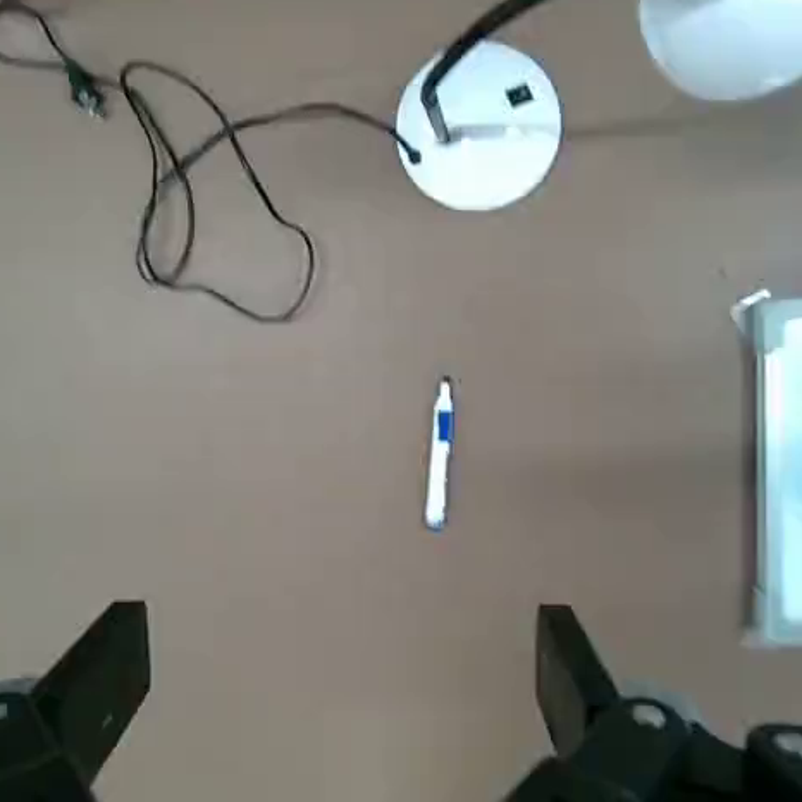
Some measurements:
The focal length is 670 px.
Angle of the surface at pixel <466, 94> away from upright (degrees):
88 degrees
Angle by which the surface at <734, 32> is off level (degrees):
53 degrees
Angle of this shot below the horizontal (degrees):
84 degrees
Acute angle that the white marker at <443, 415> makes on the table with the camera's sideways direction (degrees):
86 degrees
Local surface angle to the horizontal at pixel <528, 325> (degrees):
0 degrees
